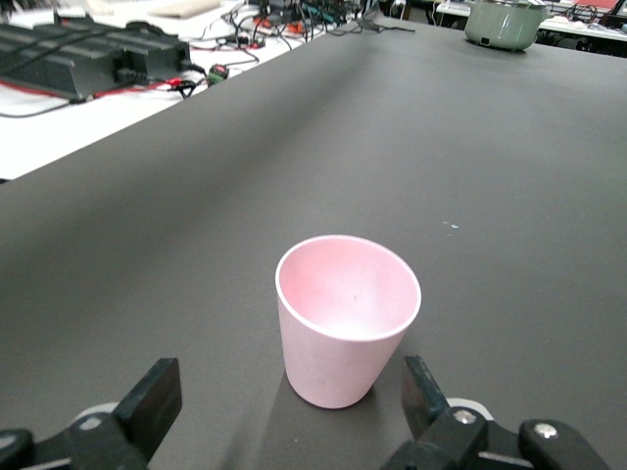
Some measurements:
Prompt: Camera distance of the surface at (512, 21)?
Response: That's 1256 mm.

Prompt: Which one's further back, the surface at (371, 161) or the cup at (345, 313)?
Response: Farther: the surface at (371, 161)

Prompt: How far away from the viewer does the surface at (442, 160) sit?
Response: 525 mm.

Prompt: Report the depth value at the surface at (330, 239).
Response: The camera is 222 mm from the surface at (330, 239).

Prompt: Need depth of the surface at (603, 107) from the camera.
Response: 847 mm or so.

